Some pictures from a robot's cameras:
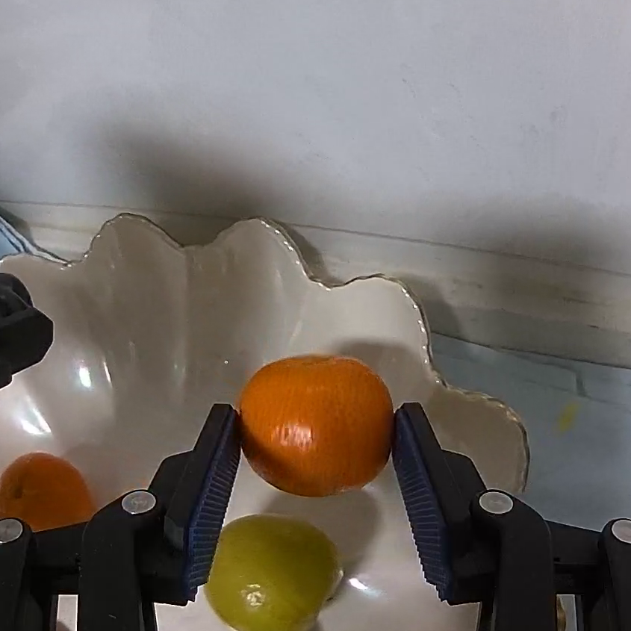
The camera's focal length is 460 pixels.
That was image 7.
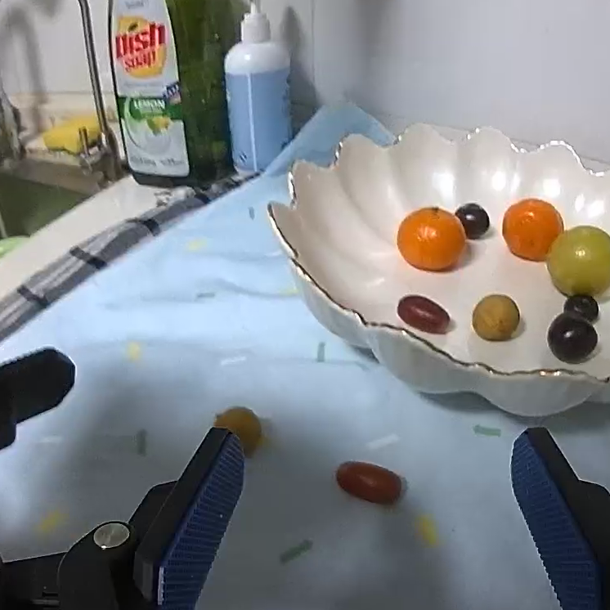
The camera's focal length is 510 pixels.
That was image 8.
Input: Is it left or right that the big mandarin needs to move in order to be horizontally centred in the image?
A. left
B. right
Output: A.
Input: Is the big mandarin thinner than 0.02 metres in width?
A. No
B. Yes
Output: A.
